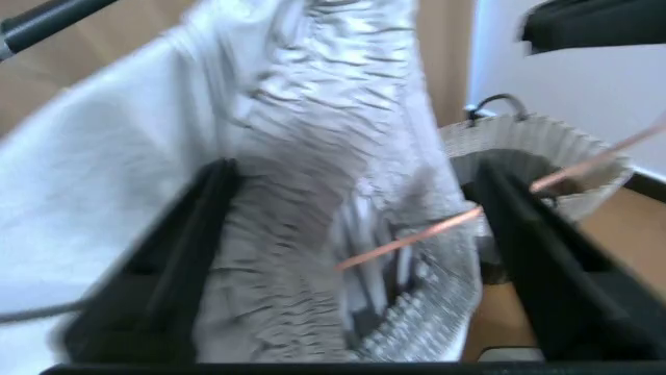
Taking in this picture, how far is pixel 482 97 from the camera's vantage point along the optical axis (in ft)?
4.183
